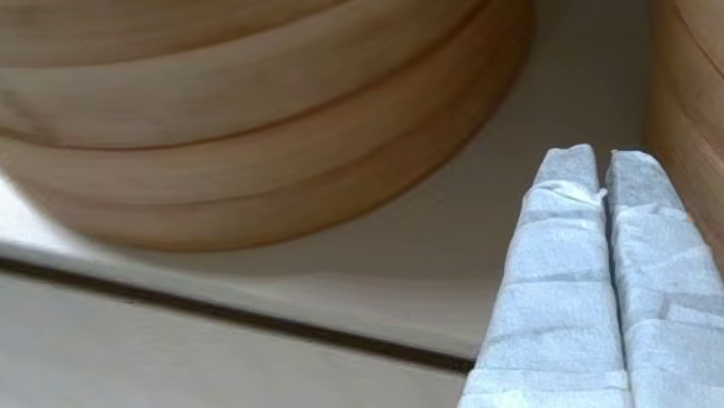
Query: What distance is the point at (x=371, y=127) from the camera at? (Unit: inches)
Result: About 12.7 in.
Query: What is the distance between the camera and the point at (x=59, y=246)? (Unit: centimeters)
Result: About 38.5 cm from the camera.
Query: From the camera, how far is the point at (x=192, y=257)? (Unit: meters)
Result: It's 0.365 m away.
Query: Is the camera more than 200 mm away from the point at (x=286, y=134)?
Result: Yep
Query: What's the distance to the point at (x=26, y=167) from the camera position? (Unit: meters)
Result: It's roughly 0.349 m from the lens.
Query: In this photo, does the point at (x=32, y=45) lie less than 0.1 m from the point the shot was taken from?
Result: Nope
